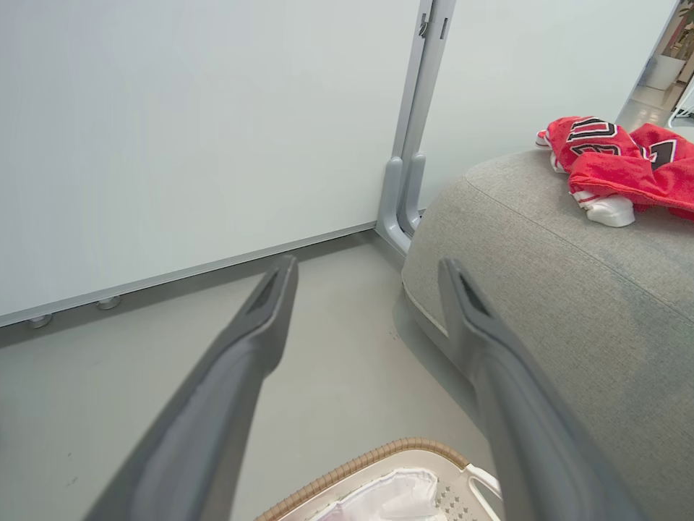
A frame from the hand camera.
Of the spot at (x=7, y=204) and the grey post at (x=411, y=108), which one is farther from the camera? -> The grey post at (x=411, y=108) is the farther one.
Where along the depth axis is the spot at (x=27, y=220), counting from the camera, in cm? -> Approximately 49.6 cm.
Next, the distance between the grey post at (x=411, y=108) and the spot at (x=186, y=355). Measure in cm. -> Looks like 65.3 cm.
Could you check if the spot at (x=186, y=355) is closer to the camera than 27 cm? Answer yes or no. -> no
